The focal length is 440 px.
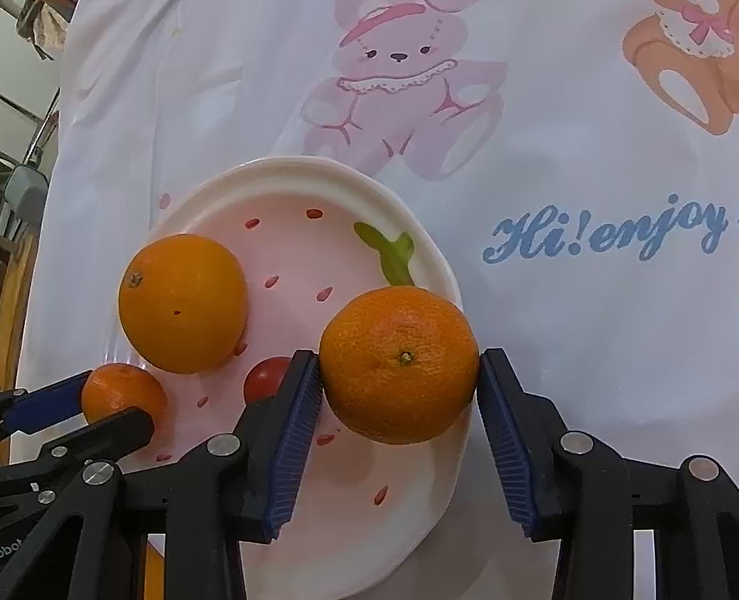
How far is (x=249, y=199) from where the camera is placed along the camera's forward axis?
205 millimetres

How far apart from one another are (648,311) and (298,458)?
116 millimetres

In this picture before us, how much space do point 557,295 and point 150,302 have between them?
15.9 centimetres

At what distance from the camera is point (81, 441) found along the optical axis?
13.9 centimetres

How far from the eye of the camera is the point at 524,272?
151 millimetres

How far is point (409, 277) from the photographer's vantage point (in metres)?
0.16

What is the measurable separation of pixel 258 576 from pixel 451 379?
12.9 cm

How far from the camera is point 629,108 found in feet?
0.46

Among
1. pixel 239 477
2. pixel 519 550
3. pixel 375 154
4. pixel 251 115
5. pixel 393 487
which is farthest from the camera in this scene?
pixel 251 115

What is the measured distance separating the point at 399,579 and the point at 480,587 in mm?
33

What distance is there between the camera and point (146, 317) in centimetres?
17.0

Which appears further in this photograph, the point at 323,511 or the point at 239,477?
the point at 323,511

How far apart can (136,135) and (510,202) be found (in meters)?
0.26

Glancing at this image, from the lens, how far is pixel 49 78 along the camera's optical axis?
1774mm

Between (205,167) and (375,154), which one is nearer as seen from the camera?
(375,154)

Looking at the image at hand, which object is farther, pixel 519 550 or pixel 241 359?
pixel 241 359

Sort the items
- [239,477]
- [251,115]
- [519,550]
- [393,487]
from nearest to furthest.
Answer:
[239,477]
[519,550]
[393,487]
[251,115]

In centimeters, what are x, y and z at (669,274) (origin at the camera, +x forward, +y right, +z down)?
(12.4, 10.1, -0.6)

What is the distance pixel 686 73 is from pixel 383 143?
0.14m

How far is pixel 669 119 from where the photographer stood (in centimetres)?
13.3

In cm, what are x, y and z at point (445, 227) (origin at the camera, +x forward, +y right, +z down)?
(16.9, 3.0, -2.8)

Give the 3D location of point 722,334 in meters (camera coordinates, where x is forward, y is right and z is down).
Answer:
(0.111, 0.116, 0.016)

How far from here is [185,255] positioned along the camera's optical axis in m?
0.18
